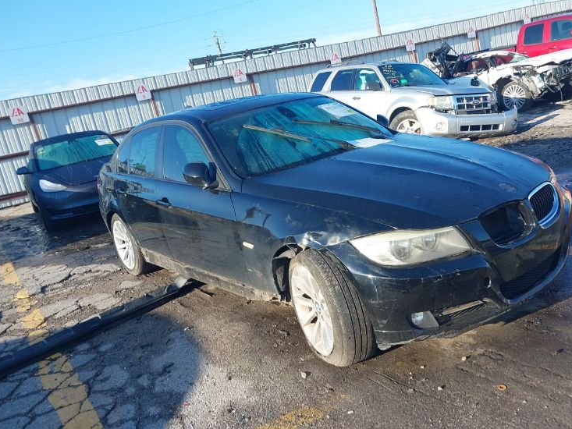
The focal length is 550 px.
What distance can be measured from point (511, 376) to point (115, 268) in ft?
16.1

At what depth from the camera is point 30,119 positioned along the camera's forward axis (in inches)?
648

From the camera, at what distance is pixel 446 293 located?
2946 mm

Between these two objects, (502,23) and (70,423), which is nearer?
(70,423)

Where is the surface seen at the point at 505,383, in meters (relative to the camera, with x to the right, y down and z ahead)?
(1.16, 0.90, 2.91)

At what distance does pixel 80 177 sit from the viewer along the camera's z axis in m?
9.48

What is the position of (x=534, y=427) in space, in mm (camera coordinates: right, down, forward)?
(1154, 986, 2538)

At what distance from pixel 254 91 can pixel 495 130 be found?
11.2 m

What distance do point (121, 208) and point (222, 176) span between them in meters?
2.02

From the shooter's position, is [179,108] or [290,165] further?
[179,108]

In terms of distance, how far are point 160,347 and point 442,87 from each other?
26.4 feet

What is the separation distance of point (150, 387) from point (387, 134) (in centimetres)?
274

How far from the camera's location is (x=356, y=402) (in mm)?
3004

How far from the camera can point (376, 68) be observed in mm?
11049

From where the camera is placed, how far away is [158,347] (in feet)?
13.7

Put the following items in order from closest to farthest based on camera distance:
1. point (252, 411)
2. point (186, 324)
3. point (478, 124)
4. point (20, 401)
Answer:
1. point (252, 411)
2. point (20, 401)
3. point (186, 324)
4. point (478, 124)

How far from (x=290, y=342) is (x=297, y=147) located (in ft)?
4.76

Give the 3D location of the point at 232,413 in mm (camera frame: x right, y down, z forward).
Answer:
(-305, 1126, 3138)

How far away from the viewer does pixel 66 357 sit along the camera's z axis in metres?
4.31

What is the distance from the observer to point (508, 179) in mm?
3390

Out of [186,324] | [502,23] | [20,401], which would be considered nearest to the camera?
[20,401]

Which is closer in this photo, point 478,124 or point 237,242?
point 237,242

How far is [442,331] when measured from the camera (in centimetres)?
300
